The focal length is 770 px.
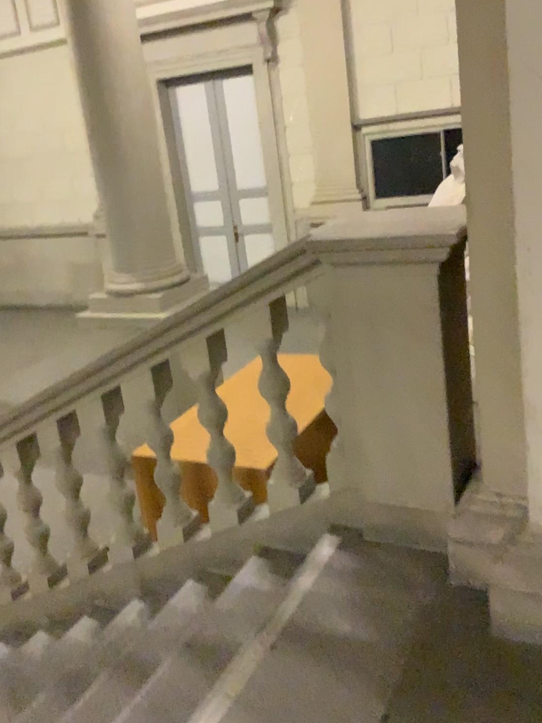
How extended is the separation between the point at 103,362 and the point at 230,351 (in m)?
0.57

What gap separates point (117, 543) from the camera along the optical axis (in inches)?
141

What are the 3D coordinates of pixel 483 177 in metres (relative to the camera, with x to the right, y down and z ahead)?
(0.53, -0.46, 1.94)

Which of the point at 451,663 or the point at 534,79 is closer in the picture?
the point at 534,79

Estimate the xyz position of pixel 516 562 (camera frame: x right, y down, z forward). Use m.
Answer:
(0.64, 0.52, 2.07)

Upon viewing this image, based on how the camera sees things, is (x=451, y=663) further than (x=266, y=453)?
No

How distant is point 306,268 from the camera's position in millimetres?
2402

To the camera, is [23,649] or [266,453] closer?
[23,649]

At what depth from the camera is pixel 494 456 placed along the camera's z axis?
2.13 m

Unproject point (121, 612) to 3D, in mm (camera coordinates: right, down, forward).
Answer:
(-619, 1036, 3233)

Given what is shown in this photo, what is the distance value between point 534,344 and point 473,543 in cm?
68

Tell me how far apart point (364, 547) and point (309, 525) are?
0.81 feet

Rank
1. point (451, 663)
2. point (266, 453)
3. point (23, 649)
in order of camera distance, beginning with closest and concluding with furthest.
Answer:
point (451, 663) < point (23, 649) < point (266, 453)

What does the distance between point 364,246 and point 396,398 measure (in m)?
0.48

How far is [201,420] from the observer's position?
9.38 feet

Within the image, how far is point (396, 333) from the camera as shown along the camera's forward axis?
230 cm

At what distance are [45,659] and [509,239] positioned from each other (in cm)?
246

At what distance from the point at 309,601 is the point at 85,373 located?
1.26m

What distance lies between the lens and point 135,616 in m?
3.11

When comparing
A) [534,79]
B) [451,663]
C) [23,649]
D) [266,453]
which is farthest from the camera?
[266,453]

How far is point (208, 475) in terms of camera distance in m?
3.76

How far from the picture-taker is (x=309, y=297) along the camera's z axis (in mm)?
2432

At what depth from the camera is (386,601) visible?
7.51 ft
